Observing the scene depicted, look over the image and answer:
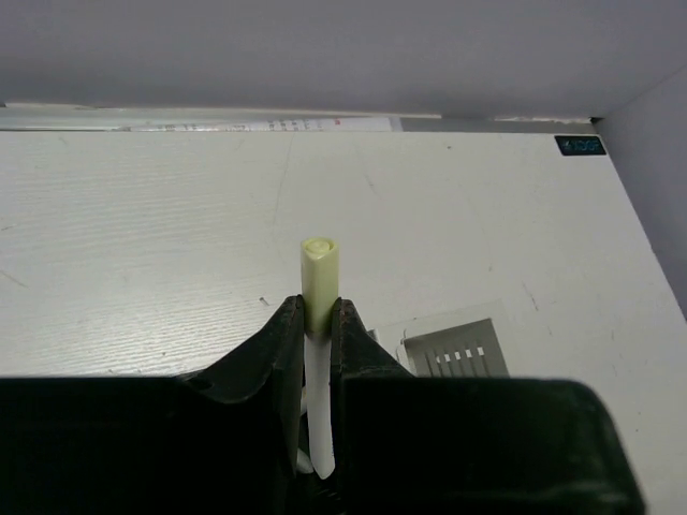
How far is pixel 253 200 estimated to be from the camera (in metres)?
0.391

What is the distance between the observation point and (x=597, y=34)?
467 mm

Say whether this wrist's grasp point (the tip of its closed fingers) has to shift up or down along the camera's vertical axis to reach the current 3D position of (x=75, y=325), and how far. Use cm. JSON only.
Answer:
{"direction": "down", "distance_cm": 3.0}

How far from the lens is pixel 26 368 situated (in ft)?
0.934

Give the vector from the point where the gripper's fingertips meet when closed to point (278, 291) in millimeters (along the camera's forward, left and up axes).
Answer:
(223, 45, -9)

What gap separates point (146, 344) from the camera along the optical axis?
31.8cm

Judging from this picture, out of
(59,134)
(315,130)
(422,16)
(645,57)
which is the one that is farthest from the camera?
(645,57)

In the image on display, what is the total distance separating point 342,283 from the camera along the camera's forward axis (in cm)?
39.9

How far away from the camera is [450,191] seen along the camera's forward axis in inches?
19.36

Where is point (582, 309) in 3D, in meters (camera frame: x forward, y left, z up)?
(0.514, -0.304, -0.059)

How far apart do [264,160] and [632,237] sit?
54.0cm

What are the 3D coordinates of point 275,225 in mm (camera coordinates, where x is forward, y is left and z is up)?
(391, 56, 33)

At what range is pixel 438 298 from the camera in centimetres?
43.5

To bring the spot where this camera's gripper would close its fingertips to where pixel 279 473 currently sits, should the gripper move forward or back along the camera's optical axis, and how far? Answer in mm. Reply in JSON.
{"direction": "back", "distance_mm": 81}

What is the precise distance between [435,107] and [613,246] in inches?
12.44

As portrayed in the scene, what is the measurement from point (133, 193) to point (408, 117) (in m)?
0.334

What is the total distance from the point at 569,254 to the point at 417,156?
0.786 ft

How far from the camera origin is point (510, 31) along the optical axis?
1.381 ft

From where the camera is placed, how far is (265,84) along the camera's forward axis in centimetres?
40.6

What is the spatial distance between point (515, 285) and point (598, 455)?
0.490 metres

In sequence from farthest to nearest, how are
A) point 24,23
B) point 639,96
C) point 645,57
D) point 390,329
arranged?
point 639,96, point 645,57, point 24,23, point 390,329

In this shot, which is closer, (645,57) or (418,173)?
(418,173)

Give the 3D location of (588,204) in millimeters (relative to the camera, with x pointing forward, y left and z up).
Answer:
(588, -357, 81)

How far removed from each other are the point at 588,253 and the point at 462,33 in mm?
334

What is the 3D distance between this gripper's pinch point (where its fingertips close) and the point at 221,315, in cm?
21.8

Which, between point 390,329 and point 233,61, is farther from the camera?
point 233,61

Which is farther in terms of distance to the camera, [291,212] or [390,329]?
[291,212]
